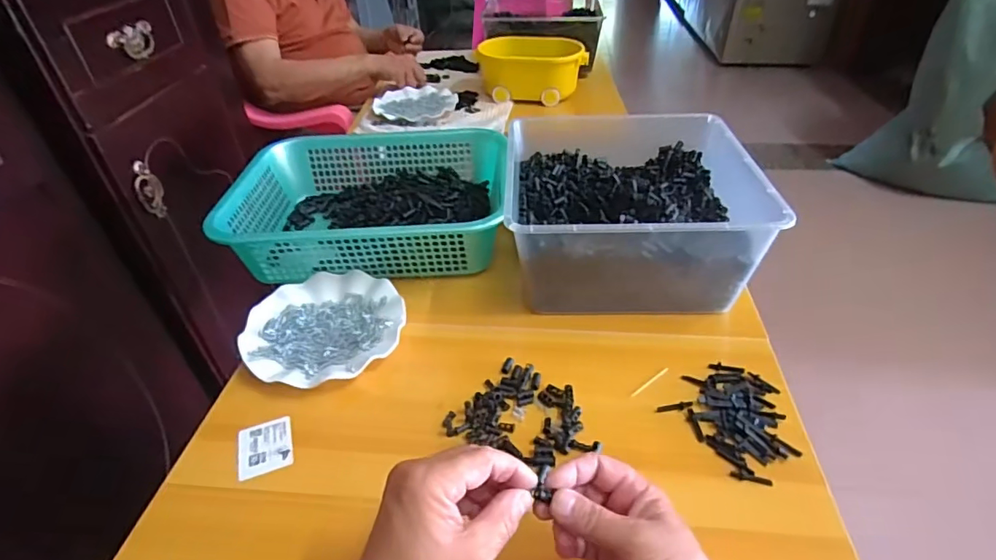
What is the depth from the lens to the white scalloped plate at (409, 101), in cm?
117.2
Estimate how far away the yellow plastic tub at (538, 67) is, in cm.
116.7
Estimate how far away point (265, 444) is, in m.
0.51
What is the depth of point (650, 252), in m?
0.63
